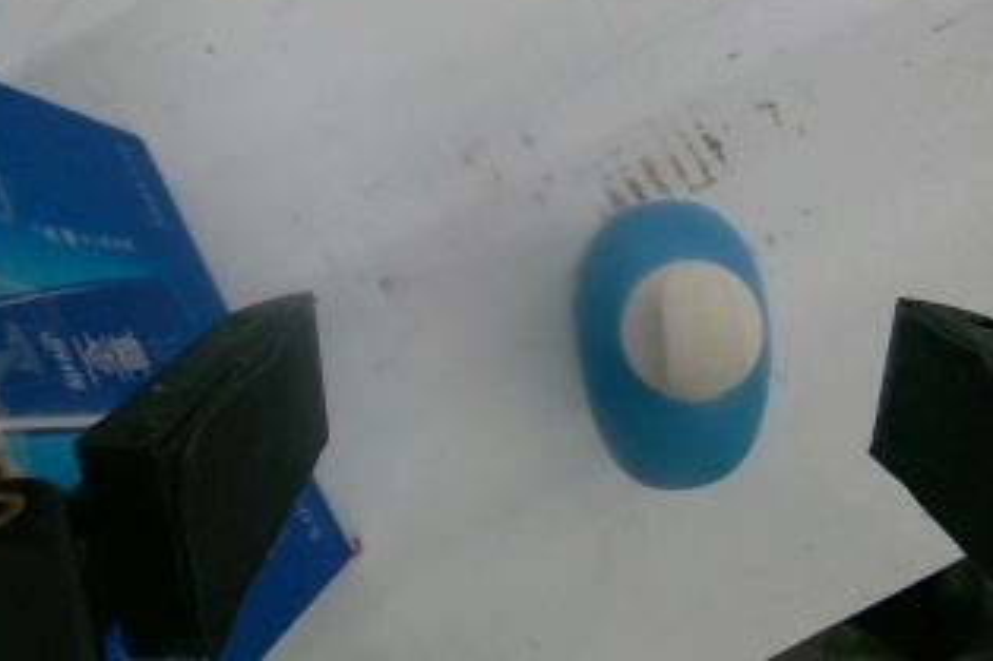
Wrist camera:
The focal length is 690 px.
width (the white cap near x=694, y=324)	3.1 centimeters.
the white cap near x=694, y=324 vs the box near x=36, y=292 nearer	The white cap.
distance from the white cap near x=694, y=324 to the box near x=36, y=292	21.7 centimeters.
